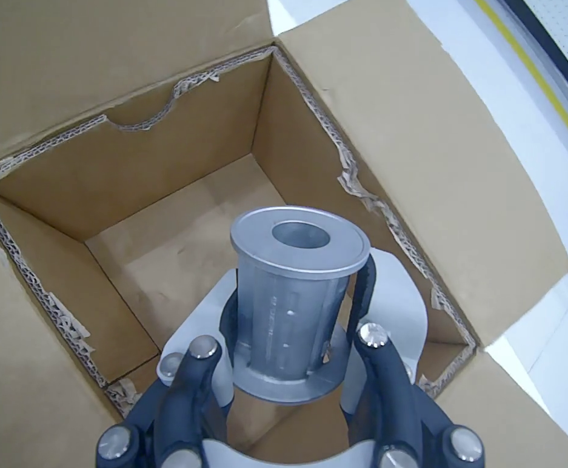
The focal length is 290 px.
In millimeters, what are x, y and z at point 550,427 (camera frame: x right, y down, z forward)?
(197, 143, 183)

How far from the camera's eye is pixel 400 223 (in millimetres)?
228

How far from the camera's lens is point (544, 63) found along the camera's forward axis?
1604 millimetres

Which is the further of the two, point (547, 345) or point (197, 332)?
point (547, 345)

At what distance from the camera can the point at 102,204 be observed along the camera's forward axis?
291mm

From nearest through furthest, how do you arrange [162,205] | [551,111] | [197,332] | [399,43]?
[197,332] < [399,43] < [162,205] < [551,111]

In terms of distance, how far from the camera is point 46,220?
25.8 cm

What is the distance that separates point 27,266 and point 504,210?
354 millimetres

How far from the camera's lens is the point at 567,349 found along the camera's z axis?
1.22 m

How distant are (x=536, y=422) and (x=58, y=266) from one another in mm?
378

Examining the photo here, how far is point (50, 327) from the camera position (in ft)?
0.57

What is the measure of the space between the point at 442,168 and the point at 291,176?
0.481 feet

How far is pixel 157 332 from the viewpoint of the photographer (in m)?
0.31

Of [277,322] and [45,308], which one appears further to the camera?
[45,308]

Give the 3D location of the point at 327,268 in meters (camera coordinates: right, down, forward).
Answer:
(0.012, 0.011, 0.086)

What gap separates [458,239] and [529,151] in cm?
169.8

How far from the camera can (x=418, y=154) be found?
237 millimetres
